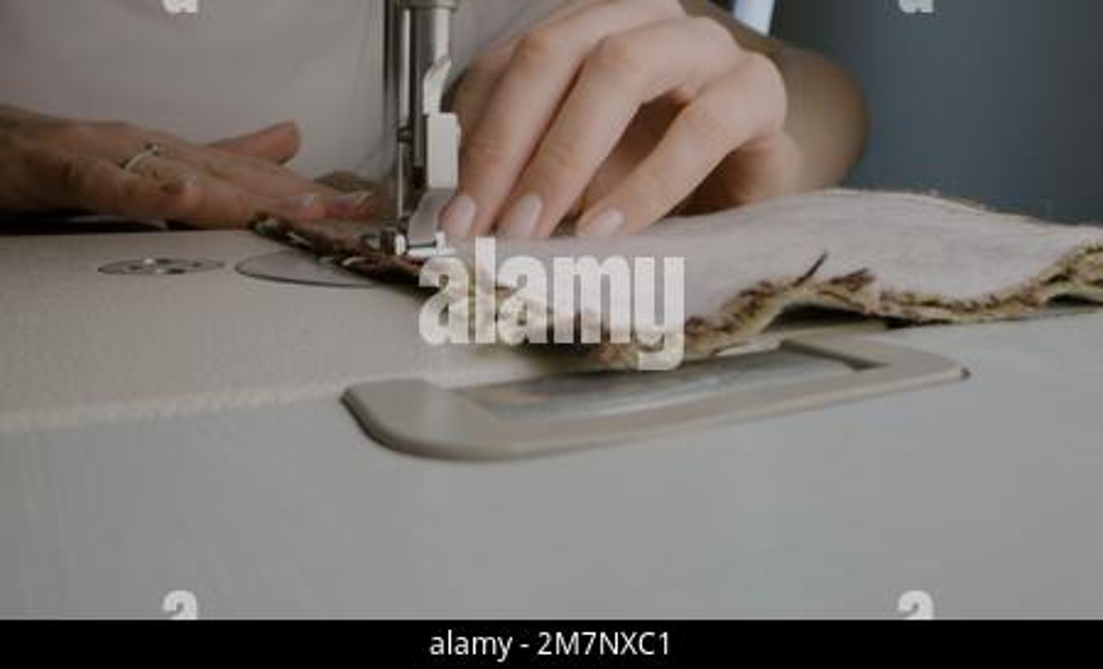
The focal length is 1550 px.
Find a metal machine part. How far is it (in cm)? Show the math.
Pixel: (636, 400)
Endpoints: (366, 430), (959, 366)
Span in the image = sqrt((959 - 366)^2 + (430 - 366)^2) = 596 px
Real span: about 15.0 cm
Depth = focal length * real span / span in the image = 1550 * 15.0 / 596 = 39.0 cm
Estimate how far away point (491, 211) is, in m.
0.584
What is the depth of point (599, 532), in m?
0.328
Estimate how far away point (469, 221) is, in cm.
56.8
